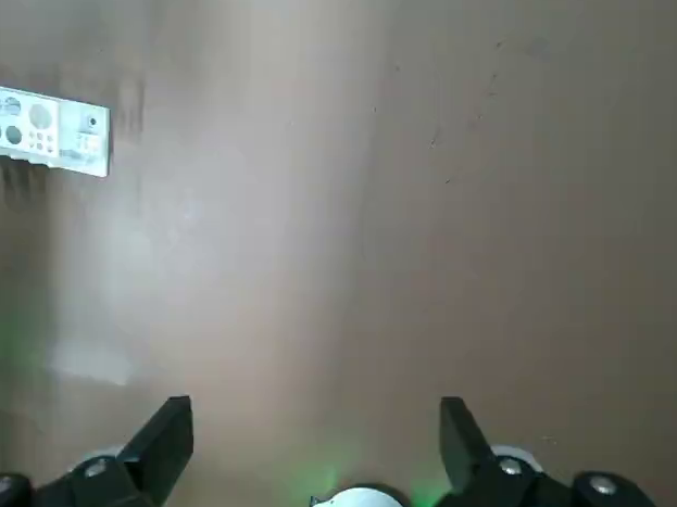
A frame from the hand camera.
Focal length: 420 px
Query: So how far away from us is the rack seen at column 53, row 130 in this picture?
Result: 55.4 centimetres
Query: what's the real distance the spot at pixel column 248, row 370 to the rack seen at column 53, row 130
Result: 43.3 centimetres
Query: the camera and the spot at pixel column 147, row 302 more than 200 centimetres apart? Yes or no?
Result: no
Query: How much is the distance from the spot at pixel column 333, row 319 to the spot at pixel column 417, row 387?
Result: 16.2 centimetres
Query: how far between the spot at pixel column 60, row 426 and the spot at pixel column 154, row 75
Result: 63.5 centimetres
Query: Find out if the spot at pixel column 417, row 387 is farther than 200 centimetres from the camera
Yes or no?
Result: no
Query: How far does the spot at pixel column 60, row 426 lie from the point of view of this shot?
Result: 75.6 centimetres
